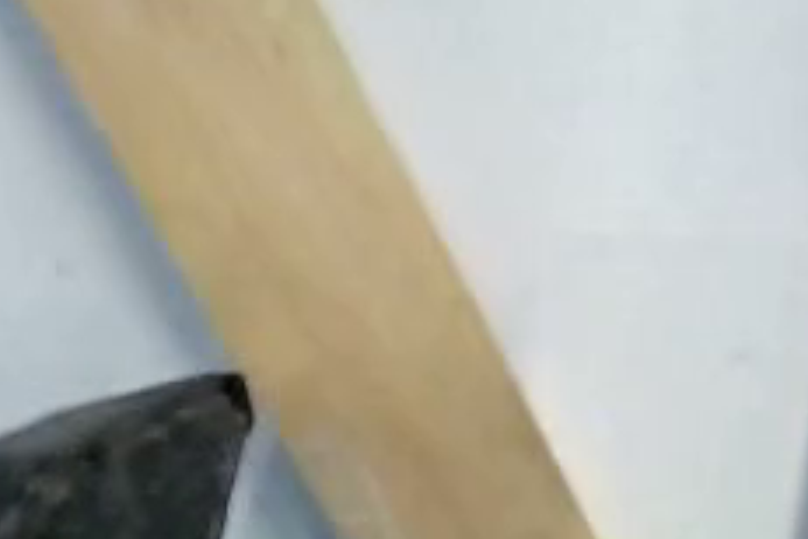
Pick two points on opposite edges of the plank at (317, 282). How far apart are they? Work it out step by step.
Actual size ≈ 2.5 cm
Edge pixels: (222, 336), (427, 222)
Apparent size = sqrt((427 - 222)^2 + (336 - 222)^2) = 235 px
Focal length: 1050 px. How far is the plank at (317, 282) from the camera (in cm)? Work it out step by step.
Distance = focal length * actual size / apparent size = 1050 * 2.5 / 235 = 11.2 cm
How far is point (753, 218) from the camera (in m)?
0.139
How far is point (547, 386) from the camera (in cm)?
13.0
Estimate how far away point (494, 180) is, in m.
0.126
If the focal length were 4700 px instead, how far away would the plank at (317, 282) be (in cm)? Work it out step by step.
Distance = focal length * actual size / apparent size = 4700 * 2.5 / 235 = 50.0 cm
